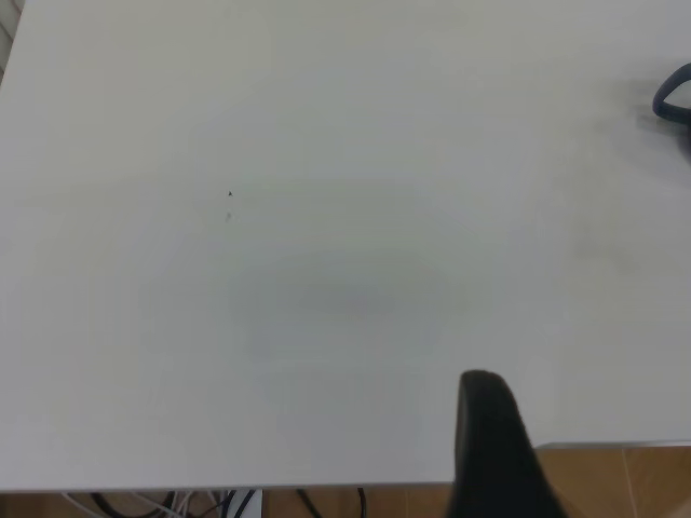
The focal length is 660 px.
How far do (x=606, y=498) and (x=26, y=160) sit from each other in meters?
0.945

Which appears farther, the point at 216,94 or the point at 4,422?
the point at 216,94

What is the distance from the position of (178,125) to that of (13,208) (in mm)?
148

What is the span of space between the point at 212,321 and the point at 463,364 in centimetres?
18.8

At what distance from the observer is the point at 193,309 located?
499mm

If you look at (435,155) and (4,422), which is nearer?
(4,422)

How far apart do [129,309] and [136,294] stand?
1.3cm

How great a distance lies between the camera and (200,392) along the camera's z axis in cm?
47.2

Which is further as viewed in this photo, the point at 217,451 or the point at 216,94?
the point at 216,94

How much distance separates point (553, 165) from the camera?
0.552 metres

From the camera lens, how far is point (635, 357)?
0.480 metres

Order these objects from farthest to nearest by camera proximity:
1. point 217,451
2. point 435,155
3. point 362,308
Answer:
point 435,155
point 362,308
point 217,451

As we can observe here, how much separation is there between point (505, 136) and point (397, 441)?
27.5cm

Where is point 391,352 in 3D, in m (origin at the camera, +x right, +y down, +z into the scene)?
(0.028, 0.063, 0.483)

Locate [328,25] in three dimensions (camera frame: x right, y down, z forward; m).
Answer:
(-0.022, -0.226, 0.620)

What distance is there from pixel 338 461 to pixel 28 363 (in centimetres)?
23.5

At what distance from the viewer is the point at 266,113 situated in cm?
57.7

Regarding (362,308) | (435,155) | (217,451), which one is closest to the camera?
(217,451)

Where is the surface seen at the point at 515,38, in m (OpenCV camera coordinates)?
(0.149, -0.210, 0.611)

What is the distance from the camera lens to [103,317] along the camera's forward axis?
1.630 ft

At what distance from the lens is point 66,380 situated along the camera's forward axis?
0.477 metres

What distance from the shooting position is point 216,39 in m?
0.613

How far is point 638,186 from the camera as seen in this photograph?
543 mm
